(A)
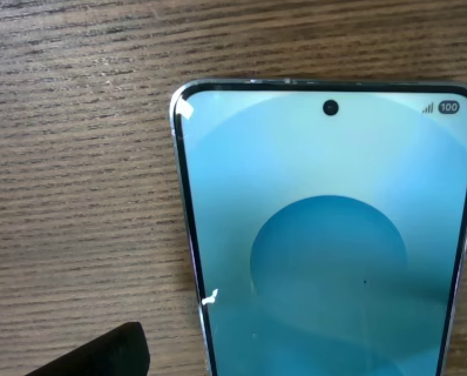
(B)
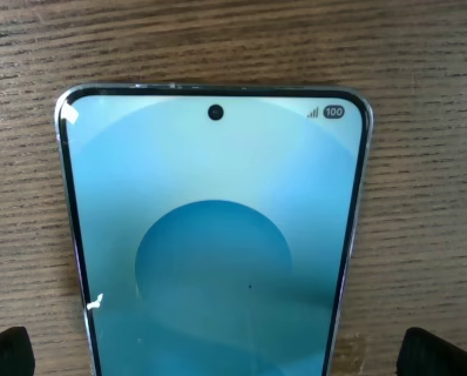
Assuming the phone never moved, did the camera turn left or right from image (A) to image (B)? right
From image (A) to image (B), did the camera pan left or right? right
